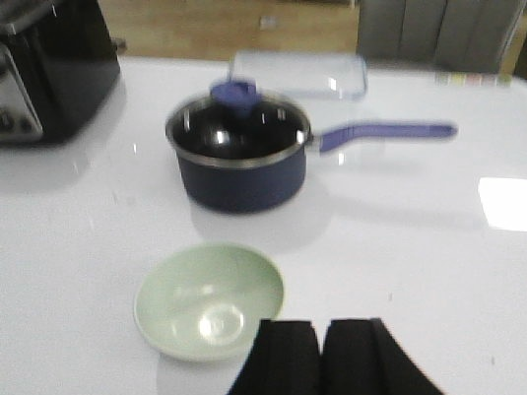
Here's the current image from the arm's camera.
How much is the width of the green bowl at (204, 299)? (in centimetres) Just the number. 13.5
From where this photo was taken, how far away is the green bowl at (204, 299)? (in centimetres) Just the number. 50.6
